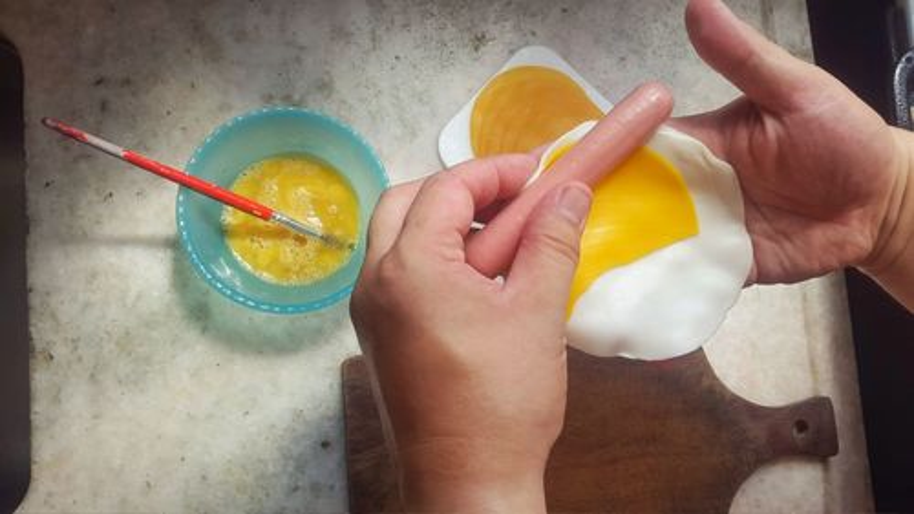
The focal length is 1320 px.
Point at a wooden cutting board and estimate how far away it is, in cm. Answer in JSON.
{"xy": [624, 438], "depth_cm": 74.7}
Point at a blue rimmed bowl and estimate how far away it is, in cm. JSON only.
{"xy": [256, 149], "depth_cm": 77.9}
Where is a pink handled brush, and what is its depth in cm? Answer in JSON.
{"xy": [192, 183], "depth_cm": 73.8}
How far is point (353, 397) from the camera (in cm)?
74.9
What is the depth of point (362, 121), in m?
0.802
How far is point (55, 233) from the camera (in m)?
0.781
